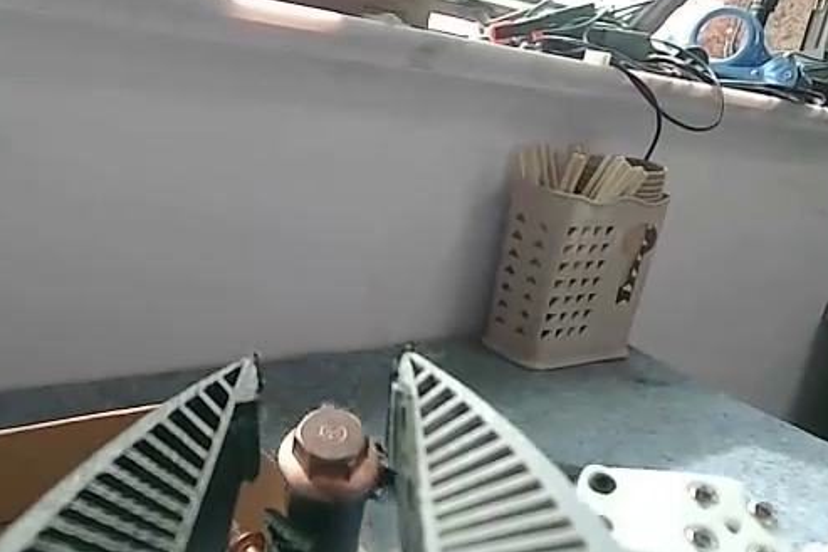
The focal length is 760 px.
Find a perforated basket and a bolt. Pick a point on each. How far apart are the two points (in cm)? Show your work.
Perforated basket: at (573, 260), depth ≈ 63.5 cm
Bolt: at (328, 440), depth ≈ 15.5 cm
Difference across the image ≈ 22.1 cm
Depth difference = 63.5 - 15.5 = 48.0 cm
Straight-line distance = sqrt(difference across the image^2 + depth difference^2) = sqrt(22.1^2 + 48.0^2) = 52.8 cm
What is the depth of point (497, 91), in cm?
62.3
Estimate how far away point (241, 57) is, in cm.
49.4
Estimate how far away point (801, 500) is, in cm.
51.5
